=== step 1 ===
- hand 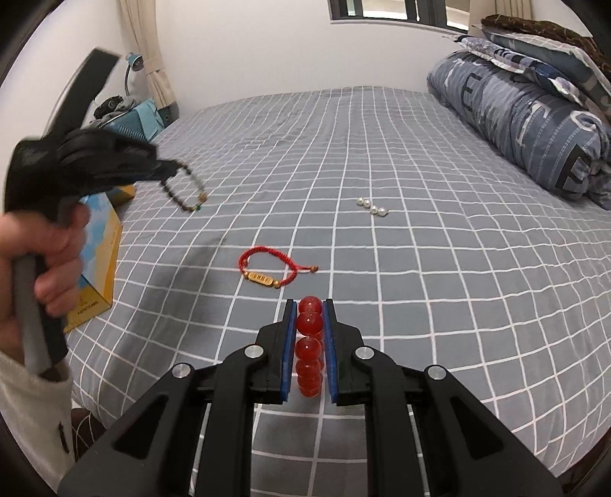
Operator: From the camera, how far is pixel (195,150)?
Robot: Estimated at 0.703 metres.
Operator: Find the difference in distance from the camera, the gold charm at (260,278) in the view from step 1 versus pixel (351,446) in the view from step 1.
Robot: Estimated 0.121 metres.
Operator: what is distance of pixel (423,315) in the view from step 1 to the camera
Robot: About 0.201 metres.
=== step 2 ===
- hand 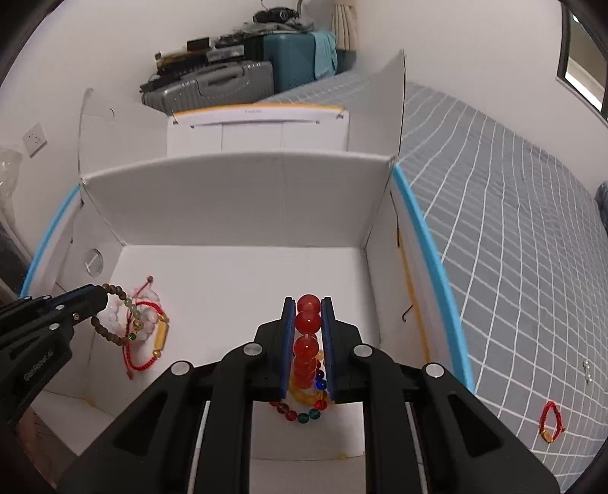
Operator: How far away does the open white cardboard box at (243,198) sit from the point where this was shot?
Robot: Estimated at 0.205 metres.
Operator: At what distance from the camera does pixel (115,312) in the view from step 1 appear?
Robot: 0.232 metres from the camera.
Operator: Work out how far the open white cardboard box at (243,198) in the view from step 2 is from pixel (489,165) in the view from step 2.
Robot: My estimate is 0.677 metres.
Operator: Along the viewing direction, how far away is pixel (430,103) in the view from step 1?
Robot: The depth is 0.781 metres.
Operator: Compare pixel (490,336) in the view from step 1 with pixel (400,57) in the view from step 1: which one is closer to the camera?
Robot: Pixel (490,336) in the view from step 1, it seems.
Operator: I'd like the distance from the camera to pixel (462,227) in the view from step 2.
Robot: Somewhere near 0.318 metres.
